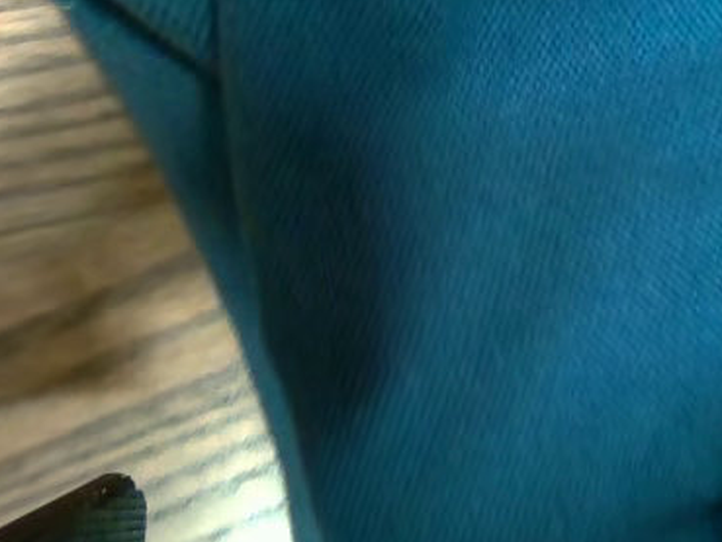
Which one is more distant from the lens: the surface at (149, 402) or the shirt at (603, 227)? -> surface at (149, 402)
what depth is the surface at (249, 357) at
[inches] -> 4.7
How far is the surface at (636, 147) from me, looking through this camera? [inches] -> 3.3
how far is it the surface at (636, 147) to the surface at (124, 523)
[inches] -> 3.5
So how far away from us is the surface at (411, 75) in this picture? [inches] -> 3.3
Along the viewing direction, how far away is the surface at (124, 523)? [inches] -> 3.7
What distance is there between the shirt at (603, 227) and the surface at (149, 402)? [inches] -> 3.4
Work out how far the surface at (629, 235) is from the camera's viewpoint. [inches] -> 3.3
